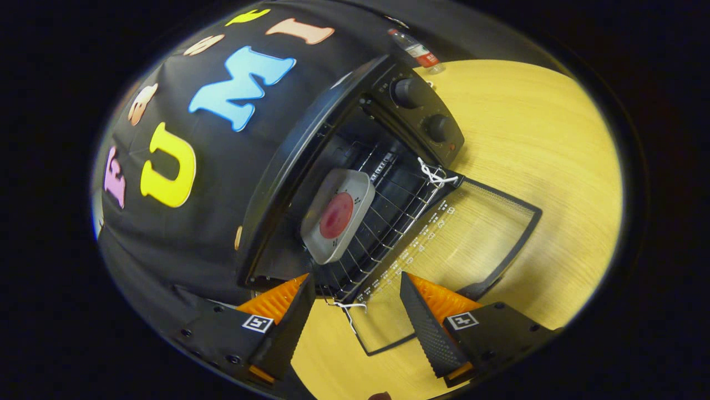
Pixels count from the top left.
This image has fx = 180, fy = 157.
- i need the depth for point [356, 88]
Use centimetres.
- 11.9 centimetres
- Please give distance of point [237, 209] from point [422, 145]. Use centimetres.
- 66.2 centimetres
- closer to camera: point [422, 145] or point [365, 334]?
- point [422, 145]
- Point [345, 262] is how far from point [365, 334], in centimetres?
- 13.5 centimetres
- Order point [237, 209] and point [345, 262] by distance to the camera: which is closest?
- point [345, 262]
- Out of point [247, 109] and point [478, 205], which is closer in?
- point [478, 205]
